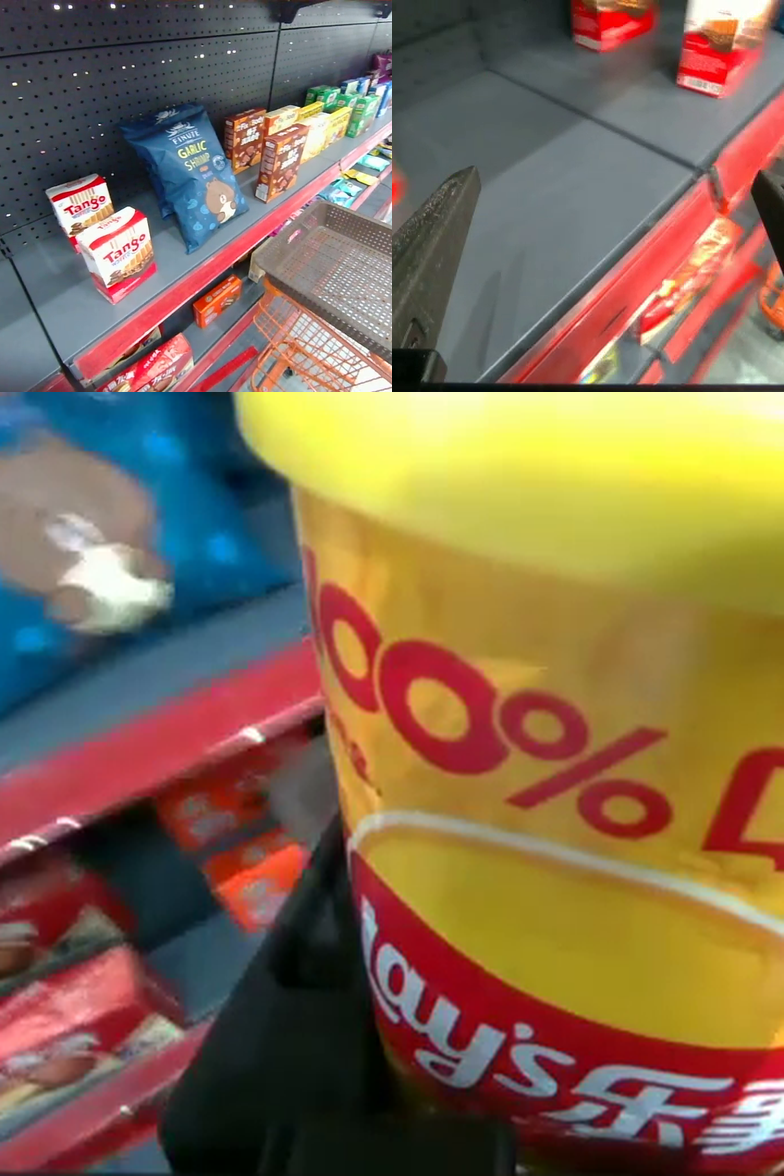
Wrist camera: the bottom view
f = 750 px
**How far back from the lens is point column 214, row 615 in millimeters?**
492 mm

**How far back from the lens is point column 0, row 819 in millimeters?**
450 mm

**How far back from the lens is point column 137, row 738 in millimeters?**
460 mm

